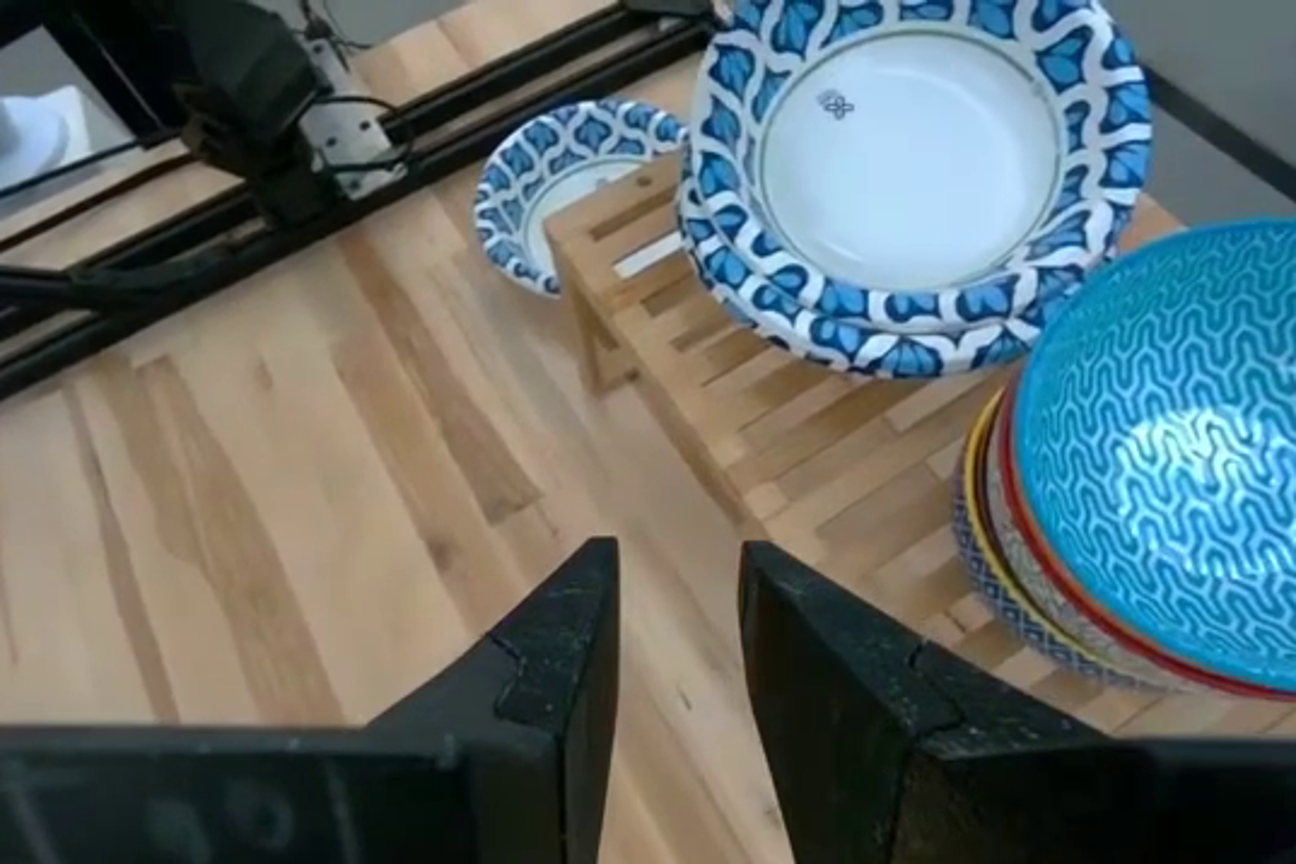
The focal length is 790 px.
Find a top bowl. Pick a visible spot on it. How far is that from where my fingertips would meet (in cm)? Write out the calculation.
Where the fingertips would meet: at (684, 572), depth ≈ 10.9 cm
Top bowl: at (1191, 423), depth ≈ 21.4 cm
Ahead = object depth - fingertip depth = 21.4 - 10.9 = 10.5 cm
Right of the fingertips ≈ 15.0 cm
Down from the fingertips ≈ -2.3 cm
Total distance = sqrt(ahead^2 + right^2 + down^2) = sqrt(10.5^2 + 15.0^2 + (-2.3)^2) = 18.5 cm
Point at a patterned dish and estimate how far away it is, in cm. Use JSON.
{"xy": [590, 141], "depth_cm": 62.3}
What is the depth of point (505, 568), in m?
0.502
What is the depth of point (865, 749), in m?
0.065
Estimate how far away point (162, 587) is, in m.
0.505
